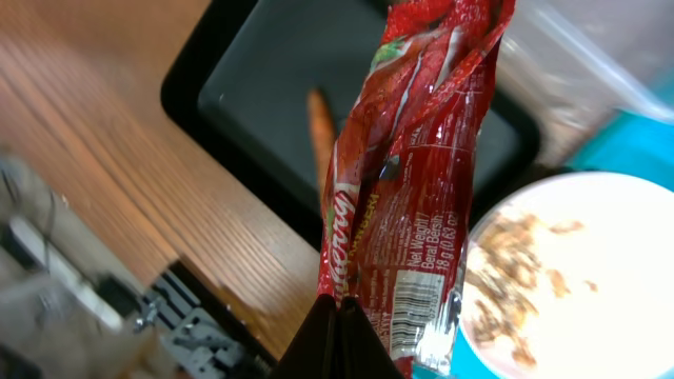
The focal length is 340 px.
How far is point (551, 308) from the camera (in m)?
0.276
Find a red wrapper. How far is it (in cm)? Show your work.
Position in the image: (398, 183)
Edges: (330, 165), (470, 190)
Span in the image = sqrt((470 - 330)**2 + (190 - 165)**2) = 142 px
Real span ~ 4.6 cm
Depth = focal length * real span / span in the image = 340 * 4.6 / 142 = 11.0 cm
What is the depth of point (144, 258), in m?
0.374
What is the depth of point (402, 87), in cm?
10.8
